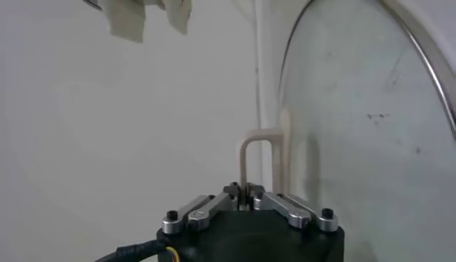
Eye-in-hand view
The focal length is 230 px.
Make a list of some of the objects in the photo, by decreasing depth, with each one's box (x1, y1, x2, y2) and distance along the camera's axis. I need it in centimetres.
beige cloth: [99, 0, 192, 43], 25.0 cm
round metal-rimmed panel: [281, 0, 456, 261], 13.1 cm
round metal-rimmed panel: [279, 0, 456, 140], 8.9 cm

